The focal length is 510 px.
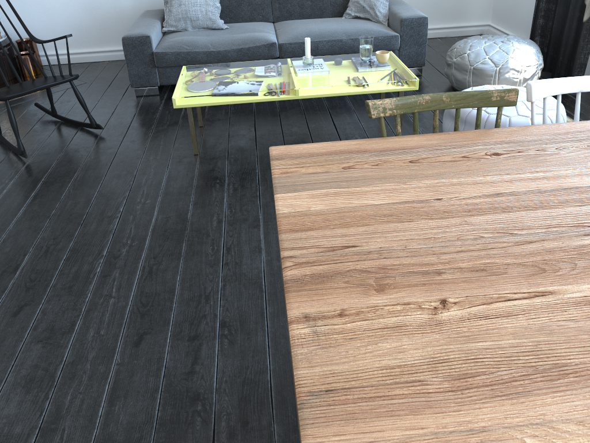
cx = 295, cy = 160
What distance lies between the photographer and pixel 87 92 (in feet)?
13.7

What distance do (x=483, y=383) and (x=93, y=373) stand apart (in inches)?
54.0

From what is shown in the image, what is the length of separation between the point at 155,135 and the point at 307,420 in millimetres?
2851

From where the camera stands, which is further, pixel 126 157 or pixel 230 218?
pixel 126 157

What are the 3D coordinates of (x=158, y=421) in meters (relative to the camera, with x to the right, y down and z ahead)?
(-0.41, 0.77, 1.51)

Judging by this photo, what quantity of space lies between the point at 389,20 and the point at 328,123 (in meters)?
1.41

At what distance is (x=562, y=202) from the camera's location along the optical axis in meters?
1.17

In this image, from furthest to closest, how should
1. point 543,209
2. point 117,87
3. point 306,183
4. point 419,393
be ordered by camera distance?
point 117,87, point 306,183, point 543,209, point 419,393

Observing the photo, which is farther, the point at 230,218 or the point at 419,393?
the point at 230,218

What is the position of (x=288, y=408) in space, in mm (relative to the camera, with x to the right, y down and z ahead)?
(-18, 743, 1524)

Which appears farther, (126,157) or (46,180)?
(126,157)

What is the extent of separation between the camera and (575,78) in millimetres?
1607

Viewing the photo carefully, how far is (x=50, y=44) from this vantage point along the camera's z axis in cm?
490

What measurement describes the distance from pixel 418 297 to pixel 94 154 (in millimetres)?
2670

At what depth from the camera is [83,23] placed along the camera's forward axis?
4.83 meters

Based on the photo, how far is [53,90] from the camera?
427 centimetres

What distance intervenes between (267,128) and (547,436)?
2.81m

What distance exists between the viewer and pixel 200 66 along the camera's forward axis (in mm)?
12667

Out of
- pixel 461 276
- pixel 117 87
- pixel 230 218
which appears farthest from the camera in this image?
pixel 117 87

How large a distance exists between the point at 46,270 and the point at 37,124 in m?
1.81

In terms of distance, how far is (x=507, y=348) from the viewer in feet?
2.63

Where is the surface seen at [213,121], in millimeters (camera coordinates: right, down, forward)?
(-564, -269, 3507)

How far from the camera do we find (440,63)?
4457 mm
